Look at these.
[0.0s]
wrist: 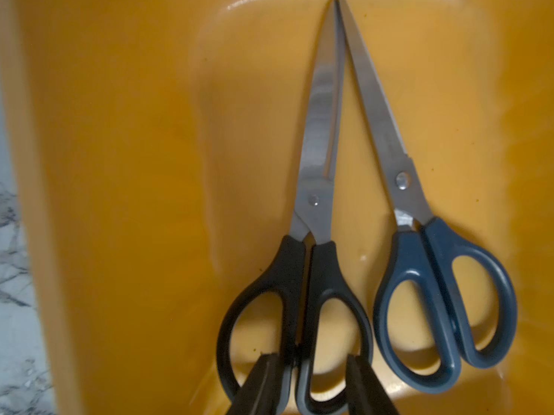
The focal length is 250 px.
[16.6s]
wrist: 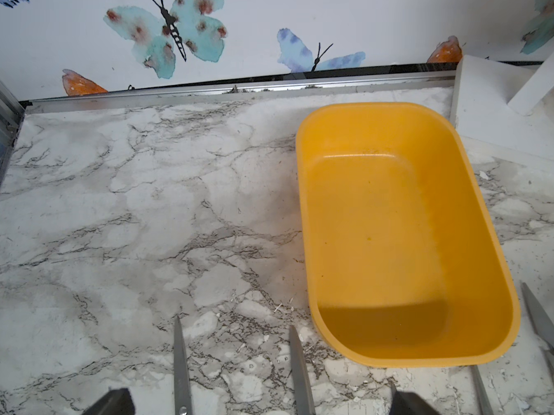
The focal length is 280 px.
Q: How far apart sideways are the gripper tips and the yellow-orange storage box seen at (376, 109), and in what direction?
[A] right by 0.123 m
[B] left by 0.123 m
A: [A]
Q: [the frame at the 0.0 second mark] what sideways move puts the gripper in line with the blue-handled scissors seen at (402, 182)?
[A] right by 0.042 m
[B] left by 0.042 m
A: [A]
